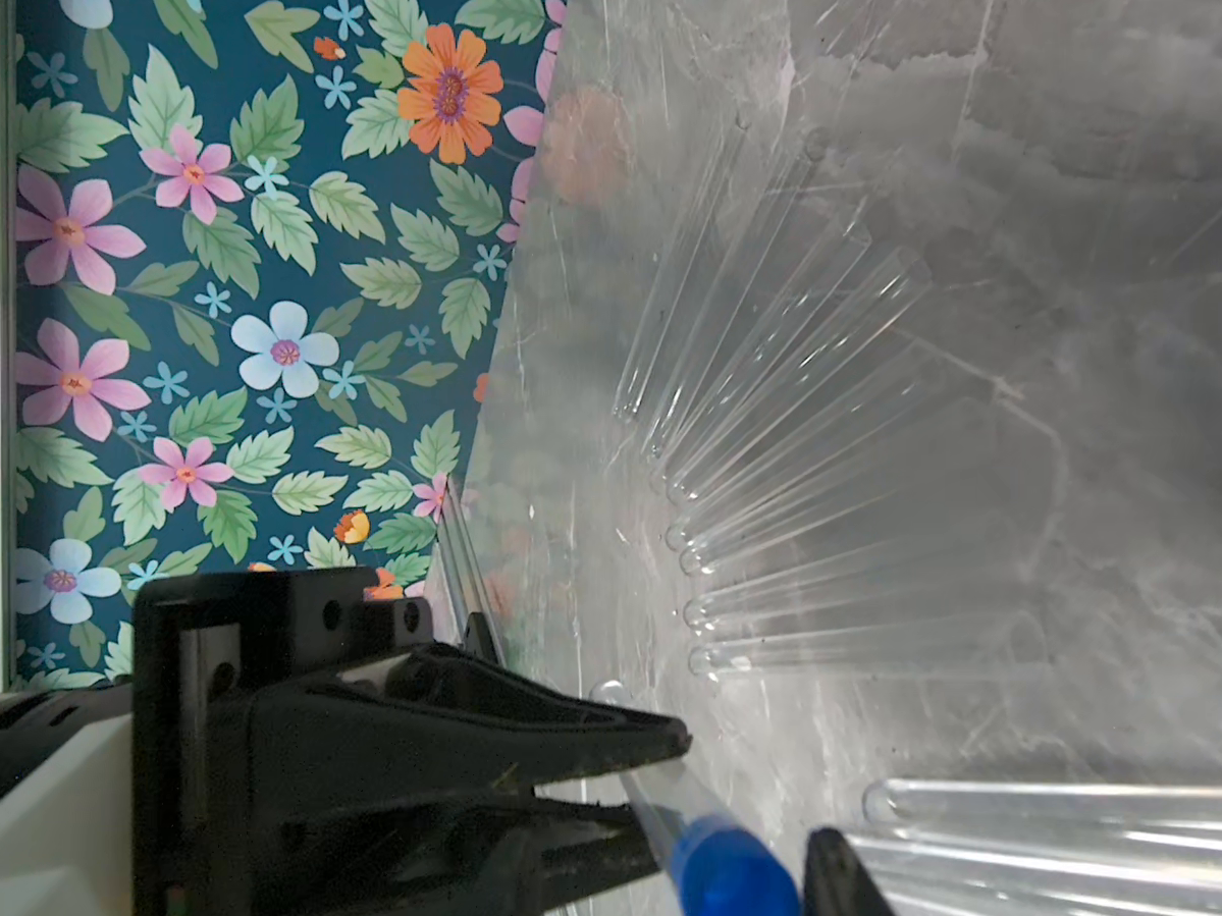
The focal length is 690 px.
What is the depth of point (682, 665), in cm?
30.4
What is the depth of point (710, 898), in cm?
9.4
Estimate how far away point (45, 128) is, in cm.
53.4
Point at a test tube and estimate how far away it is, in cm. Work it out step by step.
Position in the image: (737, 894)
Edge pixels: (673, 884), (762, 843)
Span in pixels = sqrt((762 - 673)^2 + (884 - 843)^2) = 98 px
True span ≈ 1.4 cm
Depth = focal length * true span / span in pixels = 690 * 1.4 / 98 = 9.9 cm
